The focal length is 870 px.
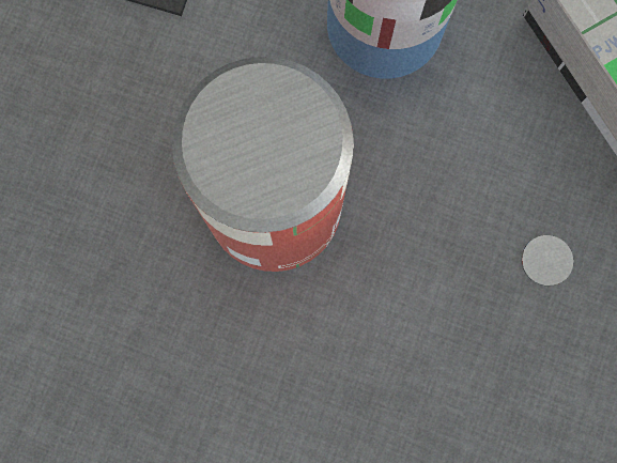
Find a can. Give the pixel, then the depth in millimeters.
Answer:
(265,159), 311 millimeters

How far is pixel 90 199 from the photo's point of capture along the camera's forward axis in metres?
0.433

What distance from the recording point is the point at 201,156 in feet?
1.019

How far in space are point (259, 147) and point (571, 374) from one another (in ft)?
0.669

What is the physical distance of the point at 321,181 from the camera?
309mm

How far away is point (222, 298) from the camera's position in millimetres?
424

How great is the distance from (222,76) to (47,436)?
8.09 inches

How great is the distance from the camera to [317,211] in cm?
31.1

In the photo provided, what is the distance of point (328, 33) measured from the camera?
1.456 feet

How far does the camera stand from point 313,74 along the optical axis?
12.55 inches

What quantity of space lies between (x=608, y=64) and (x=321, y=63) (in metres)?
0.138

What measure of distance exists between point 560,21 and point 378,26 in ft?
0.314

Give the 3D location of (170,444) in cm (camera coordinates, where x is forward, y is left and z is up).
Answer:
(41.3, 6.6, -10.1)

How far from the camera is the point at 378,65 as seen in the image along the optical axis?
0.427m

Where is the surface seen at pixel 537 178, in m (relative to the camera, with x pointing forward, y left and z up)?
(0.435, -0.113, 0.027)

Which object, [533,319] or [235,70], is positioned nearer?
[235,70]
